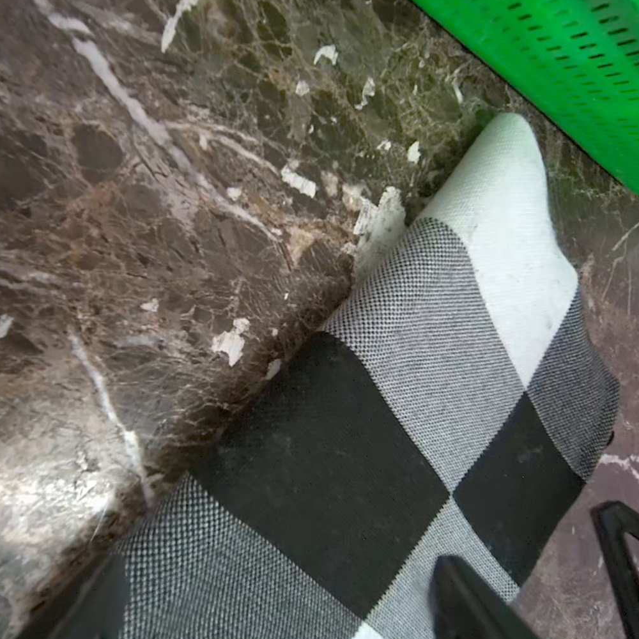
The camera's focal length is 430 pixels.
Prompt: To grab the green basket located at (604, 33), do I steer left or right?
Response: Right.

Prompt: remaining end effector advance to the green basket located at (604, 33) (centimeters)?
Response: About 13.1 cm.

Prompt: by how far is the green basket located at (604, 33) above or below the gripper axis in the wrist cam image
Measure in centimeters.
Response: 11.0 cm up.

